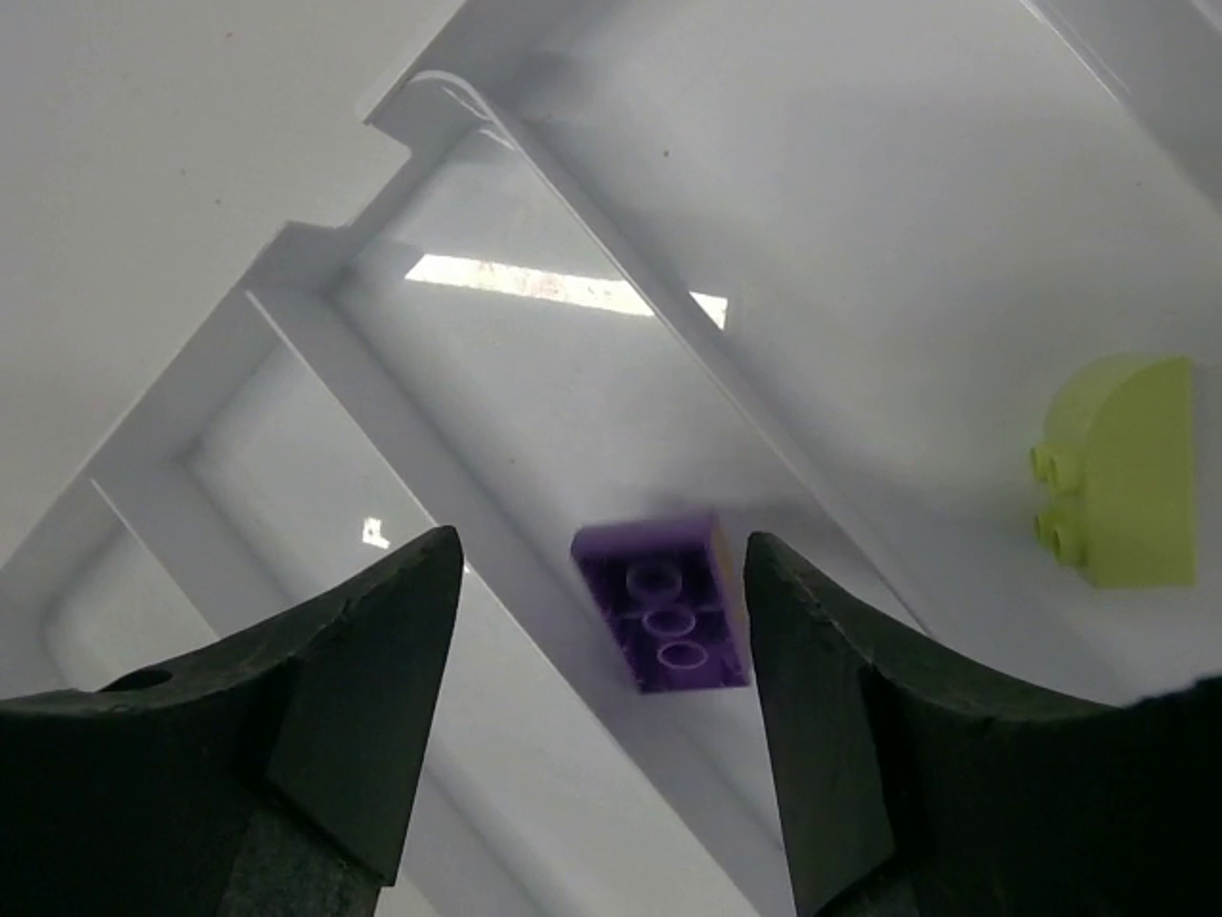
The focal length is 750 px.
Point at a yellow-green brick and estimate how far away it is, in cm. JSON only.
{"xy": [1117, 469], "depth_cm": 15.1}
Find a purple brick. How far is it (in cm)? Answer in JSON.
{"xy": [667, 608], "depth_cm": 18.1}
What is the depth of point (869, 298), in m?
0.19
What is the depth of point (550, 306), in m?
0.21
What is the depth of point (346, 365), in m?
0.21
